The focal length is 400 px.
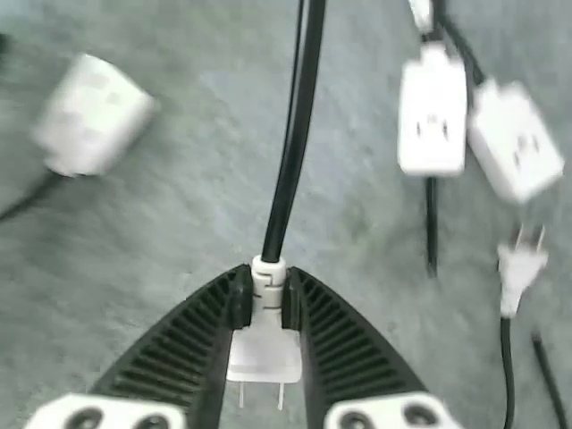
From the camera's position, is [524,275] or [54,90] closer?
[54,90]

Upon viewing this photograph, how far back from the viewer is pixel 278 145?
0.689ft

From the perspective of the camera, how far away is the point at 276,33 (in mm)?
202

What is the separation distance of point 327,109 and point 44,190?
0.15m

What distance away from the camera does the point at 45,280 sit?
0.21m

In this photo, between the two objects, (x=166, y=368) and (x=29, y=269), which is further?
(x=29, y=269)

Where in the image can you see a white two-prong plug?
(264, 349)

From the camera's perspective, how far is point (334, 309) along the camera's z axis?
0.11 m

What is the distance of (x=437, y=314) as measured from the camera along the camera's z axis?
23.2 cm

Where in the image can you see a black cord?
(295, 134)

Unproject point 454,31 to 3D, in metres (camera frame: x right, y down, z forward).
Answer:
(0.080, -0.092, 0.203)

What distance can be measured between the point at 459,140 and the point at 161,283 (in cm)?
16.8

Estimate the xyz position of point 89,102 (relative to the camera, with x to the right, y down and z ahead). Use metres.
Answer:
(-0.092, -0.050, 0.181)

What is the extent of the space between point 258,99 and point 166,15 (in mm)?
59

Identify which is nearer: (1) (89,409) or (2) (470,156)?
(1) (89,409)

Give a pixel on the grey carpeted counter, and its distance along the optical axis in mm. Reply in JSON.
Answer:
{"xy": [180, 206], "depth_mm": 211}

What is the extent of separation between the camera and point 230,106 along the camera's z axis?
0.20 metres

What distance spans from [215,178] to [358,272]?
9.3 centimetres

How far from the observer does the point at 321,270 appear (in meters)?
0.22

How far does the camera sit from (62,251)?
0.689 ft
